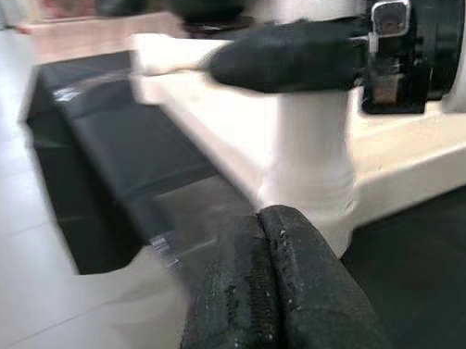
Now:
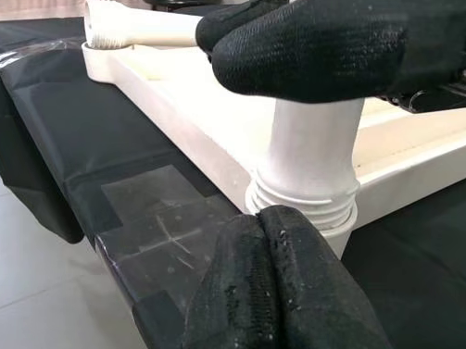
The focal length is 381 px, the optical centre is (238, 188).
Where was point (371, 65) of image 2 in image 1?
moved
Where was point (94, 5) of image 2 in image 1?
[141, 38]
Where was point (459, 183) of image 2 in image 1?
out of view
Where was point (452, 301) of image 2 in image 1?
out of view
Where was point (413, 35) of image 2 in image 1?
moved
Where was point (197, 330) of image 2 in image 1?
on the gripper
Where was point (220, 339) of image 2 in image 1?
on the gripper
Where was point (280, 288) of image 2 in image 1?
on the gripper
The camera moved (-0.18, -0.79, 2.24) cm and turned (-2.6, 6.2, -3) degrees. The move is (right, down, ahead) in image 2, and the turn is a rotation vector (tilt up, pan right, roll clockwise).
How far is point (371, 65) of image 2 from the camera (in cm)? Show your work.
In image 1: it moved, so can't triangulate
Depth: about 8.6 cm
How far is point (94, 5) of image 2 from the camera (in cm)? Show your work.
In image 1: (141, 38)
Lens distortion: small
Corrected for the turn = (141, 38) rotated by (2.6, -6.2, 3) degrees = (102, 6)
Disparity in x = 102 - 94 = 8 px, too small to triangulate
Depth: about 34.3 cm
